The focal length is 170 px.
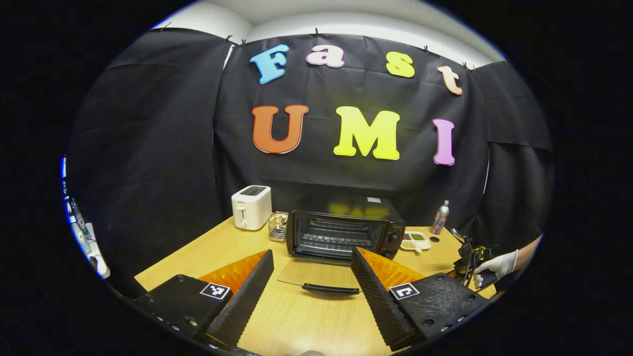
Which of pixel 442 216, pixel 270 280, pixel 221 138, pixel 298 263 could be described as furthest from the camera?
pixel 221 138

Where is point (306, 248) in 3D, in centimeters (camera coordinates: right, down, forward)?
(-3.1, 24.1, 45.6)

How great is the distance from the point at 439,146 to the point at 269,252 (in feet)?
2.986

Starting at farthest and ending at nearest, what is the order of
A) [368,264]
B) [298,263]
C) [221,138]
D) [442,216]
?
[221,138], [442,216], [298,263], [368,264]

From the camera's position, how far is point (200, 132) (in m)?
0.657

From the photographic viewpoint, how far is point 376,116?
719 mm

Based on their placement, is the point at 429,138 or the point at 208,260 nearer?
the point at 208,260

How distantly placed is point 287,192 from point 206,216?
1.631 feet

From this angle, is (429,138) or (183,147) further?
(429,138)

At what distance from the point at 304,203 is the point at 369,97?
26.07 inches

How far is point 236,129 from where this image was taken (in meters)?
0.767

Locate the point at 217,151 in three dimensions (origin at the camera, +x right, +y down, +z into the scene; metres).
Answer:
(-0.547, -0.172, 0.790)

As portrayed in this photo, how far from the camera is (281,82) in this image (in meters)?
0.738

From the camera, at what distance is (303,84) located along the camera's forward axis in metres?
0.733

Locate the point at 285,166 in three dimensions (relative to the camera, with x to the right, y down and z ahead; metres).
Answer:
(-0.148, -0.062, 0.788)

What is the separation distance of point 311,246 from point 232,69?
1.142 m

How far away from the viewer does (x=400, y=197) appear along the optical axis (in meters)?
0.744

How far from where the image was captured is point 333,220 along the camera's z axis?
0.406 metres

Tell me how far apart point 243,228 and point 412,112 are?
1.009m

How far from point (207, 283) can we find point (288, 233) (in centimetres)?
39.6

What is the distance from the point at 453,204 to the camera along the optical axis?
704 millimetres

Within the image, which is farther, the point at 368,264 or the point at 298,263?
the point at 298,263

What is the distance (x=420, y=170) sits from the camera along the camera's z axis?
0.713 meters
